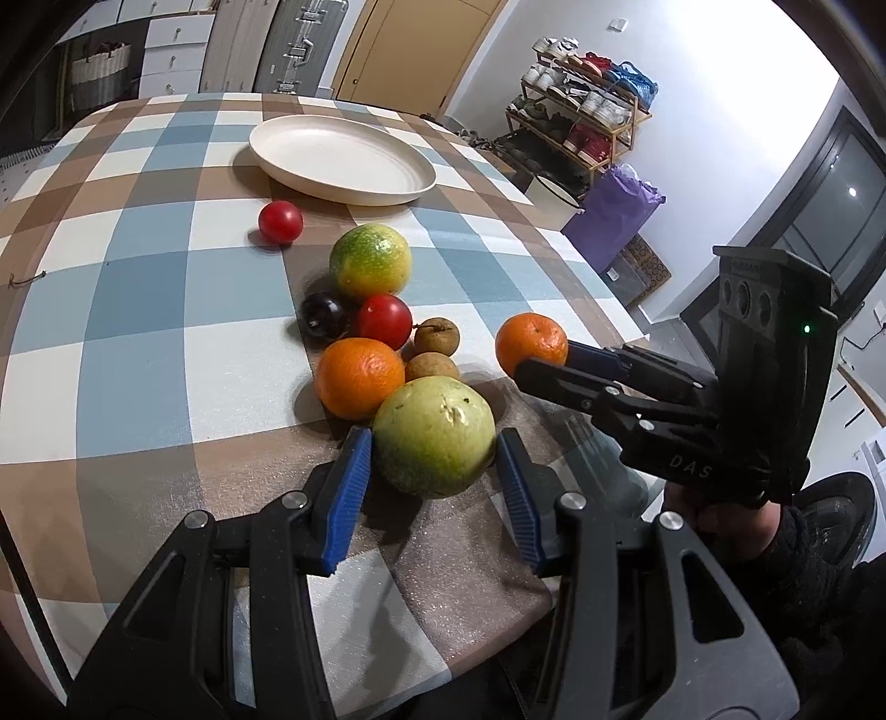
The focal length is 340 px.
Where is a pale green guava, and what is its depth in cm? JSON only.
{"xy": [433, 436], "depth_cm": 10.8}
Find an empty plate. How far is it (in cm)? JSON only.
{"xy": [342, 159], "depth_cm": 31.4}
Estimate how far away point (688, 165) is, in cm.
105.2
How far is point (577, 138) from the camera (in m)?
1.277
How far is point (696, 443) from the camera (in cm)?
10.7
